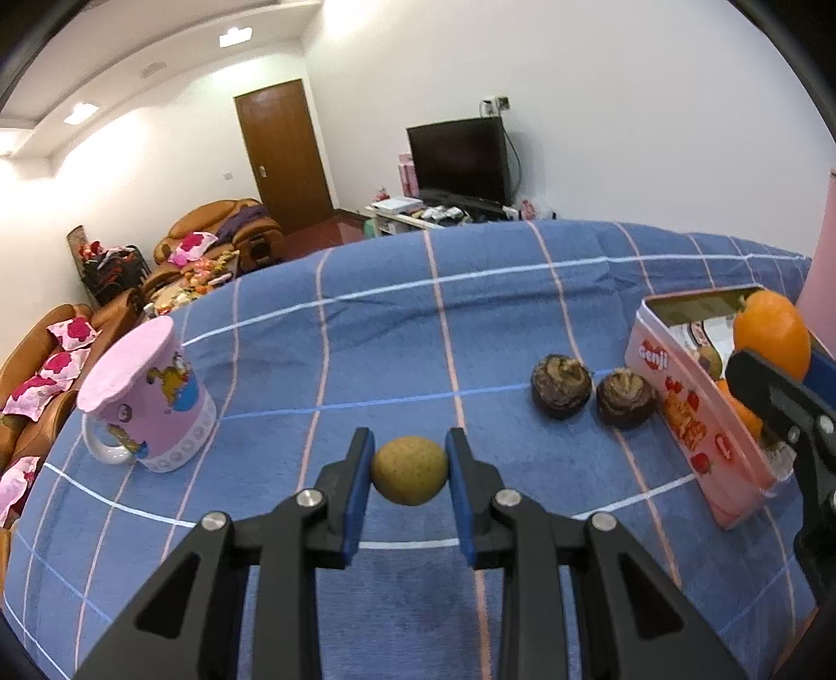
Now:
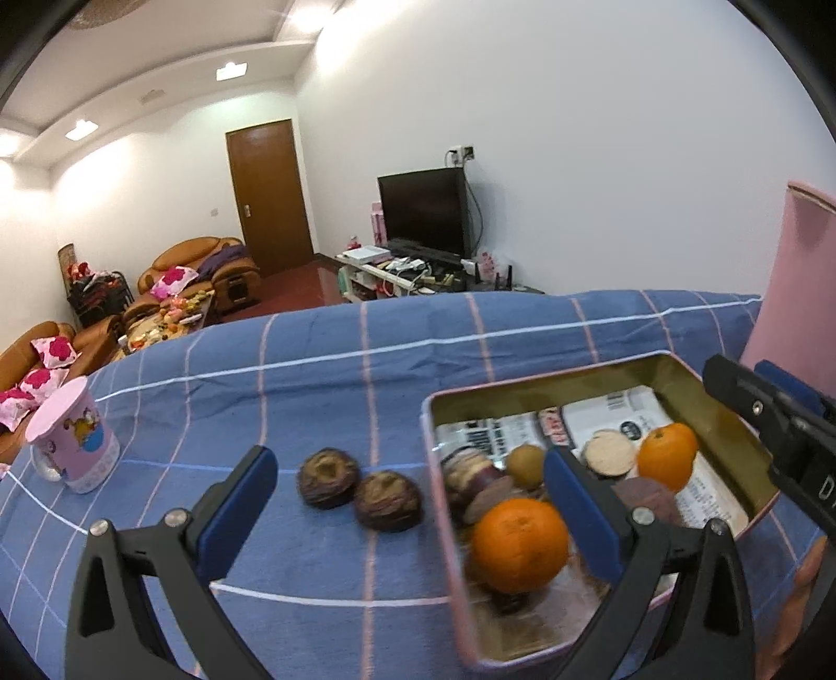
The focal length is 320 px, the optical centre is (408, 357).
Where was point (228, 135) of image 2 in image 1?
[236, 99]
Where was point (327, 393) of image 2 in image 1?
[520, 304]
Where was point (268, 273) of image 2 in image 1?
[289, 231]
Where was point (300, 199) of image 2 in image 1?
[316, 156]
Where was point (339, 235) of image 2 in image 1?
[361, 189]
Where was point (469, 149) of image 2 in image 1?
[504, 100]
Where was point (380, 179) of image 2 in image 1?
[409, 130]
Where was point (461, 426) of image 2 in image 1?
hidden
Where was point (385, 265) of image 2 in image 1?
[420, 215]
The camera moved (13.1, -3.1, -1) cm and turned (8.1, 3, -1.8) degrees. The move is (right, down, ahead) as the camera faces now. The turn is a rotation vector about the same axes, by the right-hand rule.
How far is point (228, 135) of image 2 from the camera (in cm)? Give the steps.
In image 1: (236, 99)
Lens distortion: too large to triangulate
Estimated depth ≈ 282.1 cm
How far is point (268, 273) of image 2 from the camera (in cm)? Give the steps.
In image 1: (289, 231)
Lens distortion: too large to triangulate
Estimated depth ≈ 387.7 cm
